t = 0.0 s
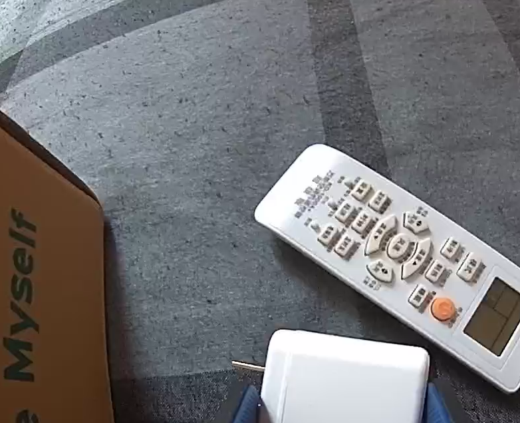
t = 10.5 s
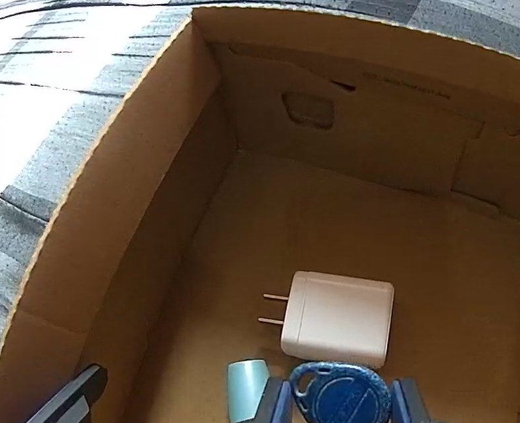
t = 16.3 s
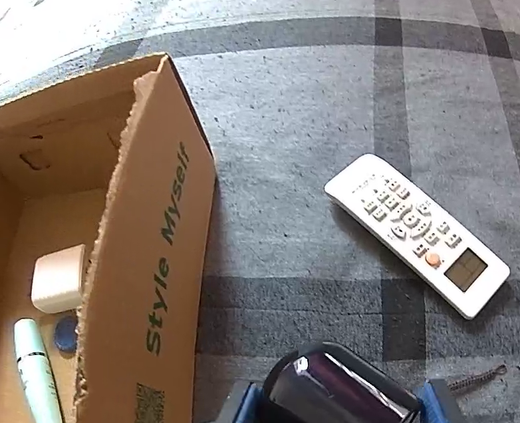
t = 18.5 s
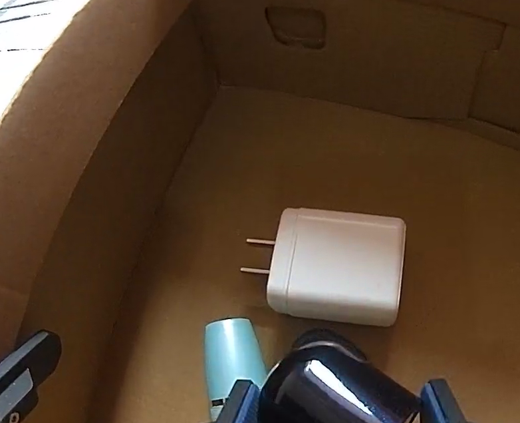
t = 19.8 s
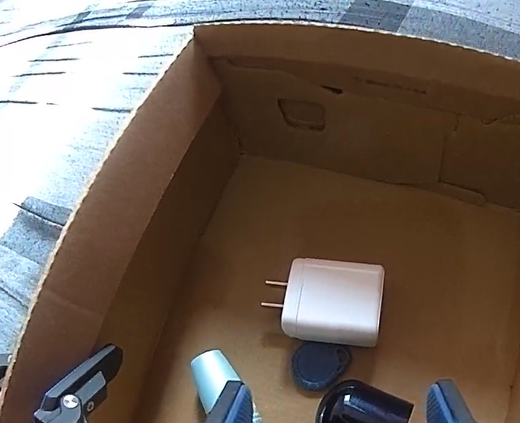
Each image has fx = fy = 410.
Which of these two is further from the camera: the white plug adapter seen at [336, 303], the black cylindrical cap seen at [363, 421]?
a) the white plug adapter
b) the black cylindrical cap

a

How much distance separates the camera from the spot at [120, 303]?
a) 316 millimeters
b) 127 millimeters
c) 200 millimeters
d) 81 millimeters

c

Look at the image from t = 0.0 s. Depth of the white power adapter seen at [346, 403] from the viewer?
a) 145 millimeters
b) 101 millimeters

b

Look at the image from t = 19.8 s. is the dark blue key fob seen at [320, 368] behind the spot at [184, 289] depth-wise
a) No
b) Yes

a

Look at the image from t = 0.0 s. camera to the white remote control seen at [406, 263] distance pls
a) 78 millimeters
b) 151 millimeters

b

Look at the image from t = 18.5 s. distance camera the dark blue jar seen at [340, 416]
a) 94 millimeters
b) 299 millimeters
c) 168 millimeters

a

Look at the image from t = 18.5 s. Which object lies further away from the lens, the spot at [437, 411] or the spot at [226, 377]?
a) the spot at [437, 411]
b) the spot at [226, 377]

b

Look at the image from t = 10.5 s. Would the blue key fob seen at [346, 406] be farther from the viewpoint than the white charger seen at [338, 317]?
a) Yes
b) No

b

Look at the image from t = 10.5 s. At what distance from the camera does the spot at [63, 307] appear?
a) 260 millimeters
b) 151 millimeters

b

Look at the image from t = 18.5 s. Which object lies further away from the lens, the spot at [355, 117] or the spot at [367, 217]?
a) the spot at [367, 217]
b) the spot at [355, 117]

b

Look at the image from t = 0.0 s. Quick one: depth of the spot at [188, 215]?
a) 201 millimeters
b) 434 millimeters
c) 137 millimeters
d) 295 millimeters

a

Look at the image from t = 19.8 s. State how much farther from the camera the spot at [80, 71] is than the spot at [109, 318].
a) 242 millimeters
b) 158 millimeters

a

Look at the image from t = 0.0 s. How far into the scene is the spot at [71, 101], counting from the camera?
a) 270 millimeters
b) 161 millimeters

a

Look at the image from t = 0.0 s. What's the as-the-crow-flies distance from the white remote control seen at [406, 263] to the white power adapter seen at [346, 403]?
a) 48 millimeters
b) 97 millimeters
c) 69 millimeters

c

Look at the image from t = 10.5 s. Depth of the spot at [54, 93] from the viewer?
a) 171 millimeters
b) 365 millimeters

b

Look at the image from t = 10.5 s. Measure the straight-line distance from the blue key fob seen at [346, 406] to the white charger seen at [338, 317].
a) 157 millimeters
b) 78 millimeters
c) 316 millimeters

b

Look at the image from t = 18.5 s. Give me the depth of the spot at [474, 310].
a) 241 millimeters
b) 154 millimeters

b

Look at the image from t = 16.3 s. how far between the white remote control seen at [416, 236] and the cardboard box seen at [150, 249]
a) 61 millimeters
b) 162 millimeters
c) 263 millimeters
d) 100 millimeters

b

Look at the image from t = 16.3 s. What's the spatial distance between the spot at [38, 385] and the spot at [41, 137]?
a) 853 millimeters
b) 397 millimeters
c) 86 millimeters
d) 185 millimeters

d

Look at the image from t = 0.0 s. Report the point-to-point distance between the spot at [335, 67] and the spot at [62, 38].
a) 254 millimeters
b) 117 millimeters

a

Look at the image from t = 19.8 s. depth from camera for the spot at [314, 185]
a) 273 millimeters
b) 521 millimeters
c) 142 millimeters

a

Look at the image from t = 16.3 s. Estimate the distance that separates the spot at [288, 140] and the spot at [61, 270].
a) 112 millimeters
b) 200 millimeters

b

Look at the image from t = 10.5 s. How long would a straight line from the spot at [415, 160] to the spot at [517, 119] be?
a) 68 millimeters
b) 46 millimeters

a

